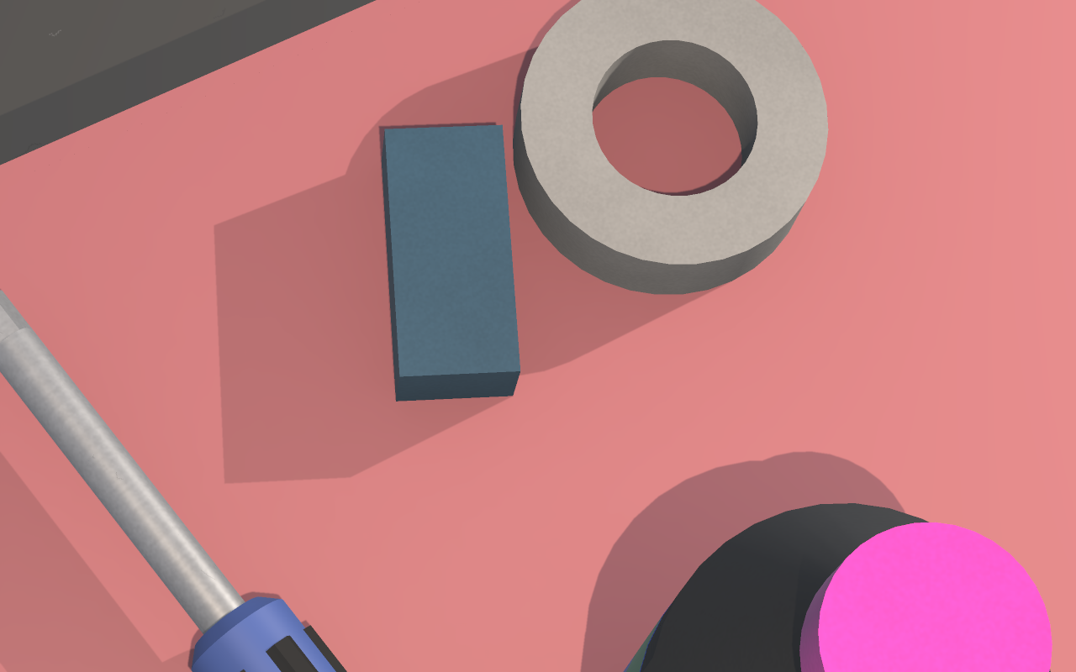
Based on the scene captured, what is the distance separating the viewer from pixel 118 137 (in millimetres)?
537

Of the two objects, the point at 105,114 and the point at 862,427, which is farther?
the point at 105,114

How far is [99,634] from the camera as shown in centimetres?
50.9

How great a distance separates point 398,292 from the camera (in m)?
0.515

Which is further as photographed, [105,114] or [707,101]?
[105,114]

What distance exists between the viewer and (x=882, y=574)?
1.148 feet

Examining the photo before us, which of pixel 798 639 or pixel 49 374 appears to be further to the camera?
pixel 49 374

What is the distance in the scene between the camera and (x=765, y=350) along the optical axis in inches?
21.13

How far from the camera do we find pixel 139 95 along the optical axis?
85.4 centimetres

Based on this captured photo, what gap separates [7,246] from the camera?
0.529 meters

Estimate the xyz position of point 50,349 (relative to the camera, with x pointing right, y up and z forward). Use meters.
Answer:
(-0.093, -0.002, 0.524)

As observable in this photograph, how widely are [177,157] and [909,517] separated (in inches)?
7.58

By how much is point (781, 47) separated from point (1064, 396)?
0.288 ft

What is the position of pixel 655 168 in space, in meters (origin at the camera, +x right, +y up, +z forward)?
(0.023, 0.033, 0.546)

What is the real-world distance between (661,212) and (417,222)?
0.152ft

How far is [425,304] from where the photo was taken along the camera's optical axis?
51.5cm

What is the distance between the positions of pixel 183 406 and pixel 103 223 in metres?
0.040
